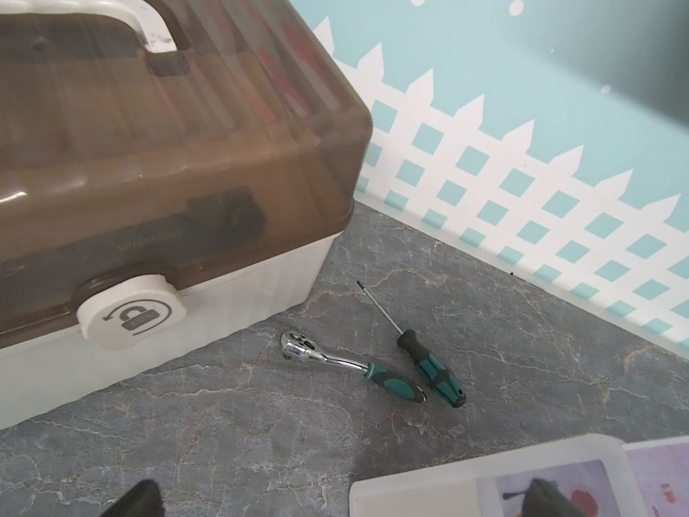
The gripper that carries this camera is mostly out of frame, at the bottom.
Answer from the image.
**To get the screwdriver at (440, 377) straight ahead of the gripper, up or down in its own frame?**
down

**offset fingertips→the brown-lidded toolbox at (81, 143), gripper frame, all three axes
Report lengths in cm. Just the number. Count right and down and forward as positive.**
[-10.6, -6.8, 10.2]

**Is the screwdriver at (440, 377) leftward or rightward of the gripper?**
right

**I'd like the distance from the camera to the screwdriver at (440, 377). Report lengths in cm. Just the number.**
37.6

